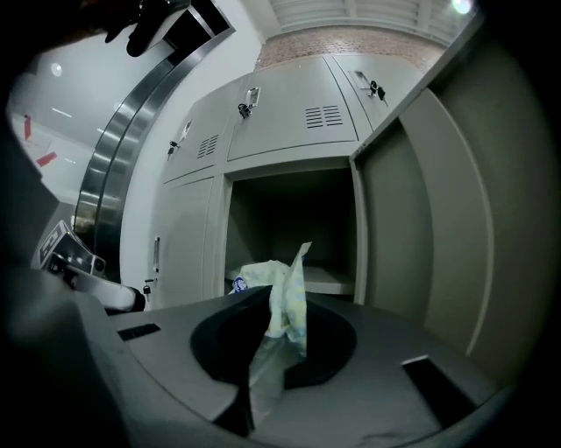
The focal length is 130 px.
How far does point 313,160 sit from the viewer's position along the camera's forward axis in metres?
0.207

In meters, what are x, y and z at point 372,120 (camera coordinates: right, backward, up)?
(0.172, -0.176, 0.189)

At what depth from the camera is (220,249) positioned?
0.249m

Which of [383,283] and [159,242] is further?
[159,242]

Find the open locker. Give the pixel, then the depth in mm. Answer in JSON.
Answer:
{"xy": [333, 280], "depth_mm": 236}

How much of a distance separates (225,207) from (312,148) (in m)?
0.203

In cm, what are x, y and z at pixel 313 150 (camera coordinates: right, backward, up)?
(5.8, -20.5, 12.3)

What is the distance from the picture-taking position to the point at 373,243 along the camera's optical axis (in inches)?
6.06

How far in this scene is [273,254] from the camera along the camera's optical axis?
61.1cm

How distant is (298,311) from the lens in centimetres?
8.5

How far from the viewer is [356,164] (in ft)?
0.569

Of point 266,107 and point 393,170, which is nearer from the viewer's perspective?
point 393,170

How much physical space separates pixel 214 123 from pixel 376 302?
54.1 centimetres

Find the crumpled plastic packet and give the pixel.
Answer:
[282, 302]

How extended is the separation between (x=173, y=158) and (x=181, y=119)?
0.890 ft

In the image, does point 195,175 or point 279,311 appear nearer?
point 279,311

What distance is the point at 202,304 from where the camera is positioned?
0.207 ft

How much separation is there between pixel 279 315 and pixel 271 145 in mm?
265

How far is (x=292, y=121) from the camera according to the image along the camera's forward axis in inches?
9.00
